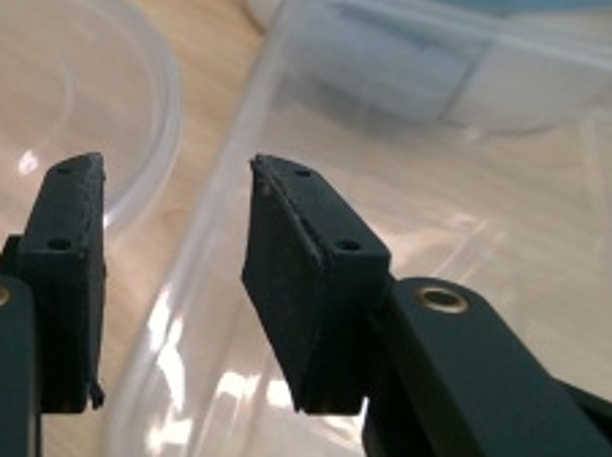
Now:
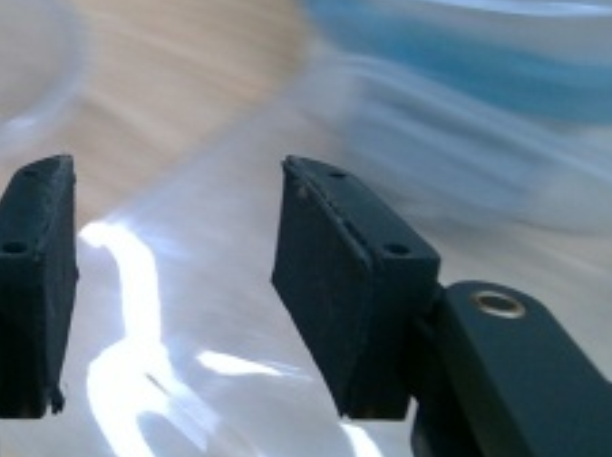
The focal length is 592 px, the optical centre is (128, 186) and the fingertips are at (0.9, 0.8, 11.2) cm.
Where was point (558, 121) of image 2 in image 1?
[495, 9]
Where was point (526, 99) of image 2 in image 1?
out of view
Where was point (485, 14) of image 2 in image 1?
out of view
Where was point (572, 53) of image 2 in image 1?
out of view
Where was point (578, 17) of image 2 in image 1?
out of view
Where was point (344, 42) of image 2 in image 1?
out of view
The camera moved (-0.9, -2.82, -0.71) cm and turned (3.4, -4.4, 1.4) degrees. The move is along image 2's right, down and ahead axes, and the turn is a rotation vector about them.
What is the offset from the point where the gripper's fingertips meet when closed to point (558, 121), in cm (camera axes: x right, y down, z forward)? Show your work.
In image 1: (495, 9)
Lens distortion: small
Corrected for the turn = (495, 9) rotated by (-3.4, 4.4, -1.4) degrees = (550, 29)
Disparity in y = 29 − 121 = -92 px
Pixels from centre = 29 − 186 = -157 px
Depth = (focal length × move down − pixels from centre × move ahead) ÷ disparity = (592 × (-2.82) − (-157) × (-0.71)) ÷ (-92) = (-1669.44 − 111.47) ÷ (-92) = -1780.91 ÷ (-92) = 19.4 cm
Right of the camera ≈ 14.3 cm
Down from the camera ≈ -2.2 cm
Offset = (right, down, depth) − fingertips = (14.3, -2.2, 19.4) − (0.9, 0.8, 11.2) = (13.4, -3.0, 8.2) cm
If I closed now, would that point be between the fingertips? no
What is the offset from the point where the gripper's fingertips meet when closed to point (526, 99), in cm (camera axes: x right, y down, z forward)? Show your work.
In image 1: out of view, so can't triangulate
Estimated depth ≈ 19.2 cm
Right of the camera = (x − centre x) × depth ÷ focal length = (526 − 128) × 19.2 ÷ 592 = 12.9 cm
Down from the camera = (y − centre y) × depth ÷ focal length = (99 − 186) × 19.2 ÷ 592 = -2.8 cm
Offset = (right, down, depth) − fingertips = (12.9, -2.8, 19.2) − (0.9, 0.8, 11.2) = (12.0, -3.6, 8.0) cm
If I closed now, would that point be between the fingertips? no
